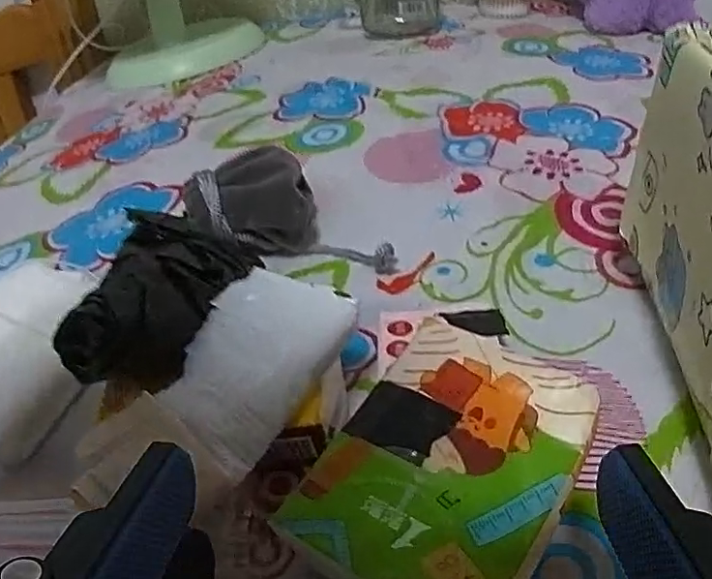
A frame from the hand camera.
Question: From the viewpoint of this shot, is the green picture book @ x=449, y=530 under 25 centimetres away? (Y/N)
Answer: Y.

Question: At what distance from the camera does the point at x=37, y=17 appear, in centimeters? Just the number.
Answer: 61.7

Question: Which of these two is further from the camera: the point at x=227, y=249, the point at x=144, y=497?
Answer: point at x=227, y=249

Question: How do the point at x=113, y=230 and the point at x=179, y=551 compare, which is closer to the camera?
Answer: point at x=179, y=551

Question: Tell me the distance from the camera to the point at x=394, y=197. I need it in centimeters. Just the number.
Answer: 29.2

